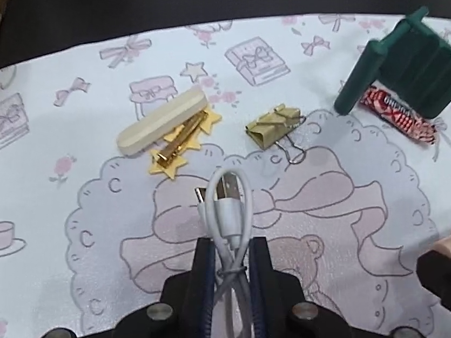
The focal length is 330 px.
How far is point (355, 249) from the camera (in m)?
0.181
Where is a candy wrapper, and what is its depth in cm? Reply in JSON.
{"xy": [377, 100], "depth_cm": 21.9}
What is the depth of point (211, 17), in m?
0.256
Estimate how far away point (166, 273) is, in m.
0.166
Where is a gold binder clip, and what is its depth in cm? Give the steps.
Pixel: (275, 124)
Opposite edges: (267, 112), (300, 162)
Size in pixels = √((300 − 267)² + (162 − 112)²) = 60 px
Real size ≈ 3.7 cm
Depth = focal length × real size / size in pixels = 330 × 3.7 / 60 = 20.4 cm
